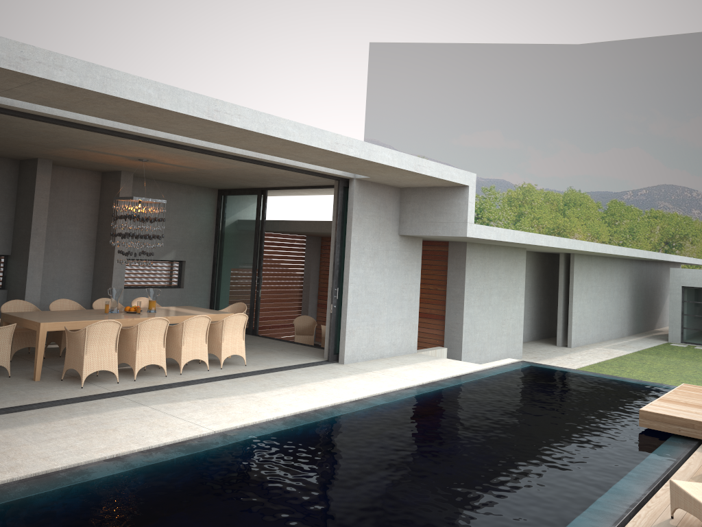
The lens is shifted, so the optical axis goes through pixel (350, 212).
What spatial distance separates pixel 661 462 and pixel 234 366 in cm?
616

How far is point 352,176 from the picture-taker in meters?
10.7

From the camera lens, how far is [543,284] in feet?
69.2

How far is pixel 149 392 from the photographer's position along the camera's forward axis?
783 centimetres

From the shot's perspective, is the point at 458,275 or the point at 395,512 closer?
the point at 395,512

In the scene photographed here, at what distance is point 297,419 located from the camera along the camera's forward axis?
6.96 meters

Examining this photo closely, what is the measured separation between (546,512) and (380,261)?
22.4ft

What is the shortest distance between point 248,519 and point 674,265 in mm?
30756

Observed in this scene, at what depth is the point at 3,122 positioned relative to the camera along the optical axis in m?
7.34

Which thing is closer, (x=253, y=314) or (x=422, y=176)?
(x=422, y=176)

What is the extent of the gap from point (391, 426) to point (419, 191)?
553cm

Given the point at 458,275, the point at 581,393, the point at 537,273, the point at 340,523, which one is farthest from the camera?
the point at 537,273

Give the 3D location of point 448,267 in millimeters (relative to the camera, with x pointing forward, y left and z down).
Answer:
(14152, -2282, 1276)

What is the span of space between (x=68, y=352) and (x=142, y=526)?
4526 mm

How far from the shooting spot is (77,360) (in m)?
7.86

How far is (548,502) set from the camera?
16.3 feet

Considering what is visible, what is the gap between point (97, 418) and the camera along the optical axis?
6557 millimetres

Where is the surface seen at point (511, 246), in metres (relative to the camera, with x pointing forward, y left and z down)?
(15.70, -4.15, 0.88)

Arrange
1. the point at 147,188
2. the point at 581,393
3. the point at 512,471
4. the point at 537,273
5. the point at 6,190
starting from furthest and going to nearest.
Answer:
the point at 537,273 → the point at 147,188 → the point at 6,190 → the point at 581,393 → the point at 512,471

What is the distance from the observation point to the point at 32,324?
8.13m

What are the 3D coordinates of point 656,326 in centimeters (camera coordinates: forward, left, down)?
(2738, -1380, 516)

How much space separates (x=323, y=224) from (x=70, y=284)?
5.14m

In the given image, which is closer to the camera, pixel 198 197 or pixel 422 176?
pixel 422 176
